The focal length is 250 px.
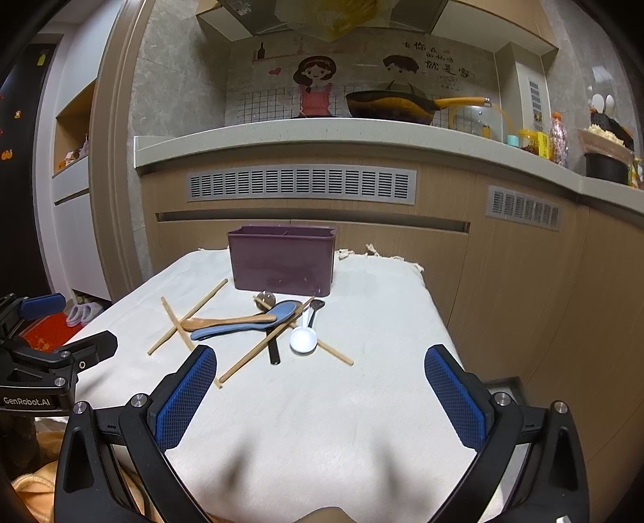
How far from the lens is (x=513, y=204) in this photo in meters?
0.471

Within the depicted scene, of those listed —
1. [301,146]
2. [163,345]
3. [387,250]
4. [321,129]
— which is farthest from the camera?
[387,250]

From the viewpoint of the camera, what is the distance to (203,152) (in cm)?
53.3

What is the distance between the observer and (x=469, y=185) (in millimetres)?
481

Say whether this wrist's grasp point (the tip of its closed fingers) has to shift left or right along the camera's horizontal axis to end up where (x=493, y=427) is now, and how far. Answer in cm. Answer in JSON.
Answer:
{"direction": "right", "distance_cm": 5.3}

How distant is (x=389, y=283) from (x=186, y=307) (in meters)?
0.378

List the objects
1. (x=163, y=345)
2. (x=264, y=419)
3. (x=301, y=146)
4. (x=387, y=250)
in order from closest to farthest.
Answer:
1. (x=264, y=419)
2. (x=163, y=345)
3. (x=301, y=146)
4. (x=387, y=250)

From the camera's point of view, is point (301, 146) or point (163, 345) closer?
point (163, 345)

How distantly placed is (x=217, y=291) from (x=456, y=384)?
42.9 centimetres

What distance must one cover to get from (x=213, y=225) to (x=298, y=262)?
351 millimetres

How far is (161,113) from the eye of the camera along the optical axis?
0.589 m

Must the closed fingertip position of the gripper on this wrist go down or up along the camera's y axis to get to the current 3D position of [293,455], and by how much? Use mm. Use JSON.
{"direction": "down", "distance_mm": 116}

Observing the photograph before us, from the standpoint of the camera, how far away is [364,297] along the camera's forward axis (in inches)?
16.79

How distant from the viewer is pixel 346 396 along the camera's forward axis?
0.232m

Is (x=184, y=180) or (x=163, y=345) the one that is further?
(x=184, y=180)

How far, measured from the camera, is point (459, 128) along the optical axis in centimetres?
85.5

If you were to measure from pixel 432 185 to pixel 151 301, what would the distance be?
0.636 m

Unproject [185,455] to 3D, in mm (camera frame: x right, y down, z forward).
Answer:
(-118, 159, 148)

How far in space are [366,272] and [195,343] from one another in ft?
1.188

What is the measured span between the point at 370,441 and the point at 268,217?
1.756ft

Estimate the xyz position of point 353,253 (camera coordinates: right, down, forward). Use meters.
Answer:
(0.080, -0.048, 0.589)

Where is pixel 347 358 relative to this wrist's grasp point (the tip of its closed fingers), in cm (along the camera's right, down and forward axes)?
(3.0, 6.5, 15.2)

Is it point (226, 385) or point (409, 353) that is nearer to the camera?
point (226, 385)

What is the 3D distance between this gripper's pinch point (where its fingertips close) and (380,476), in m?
0.137

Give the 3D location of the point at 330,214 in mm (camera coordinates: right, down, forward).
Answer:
(23, -138, 571)

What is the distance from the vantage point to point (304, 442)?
0.180m

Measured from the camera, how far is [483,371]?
2.222ft
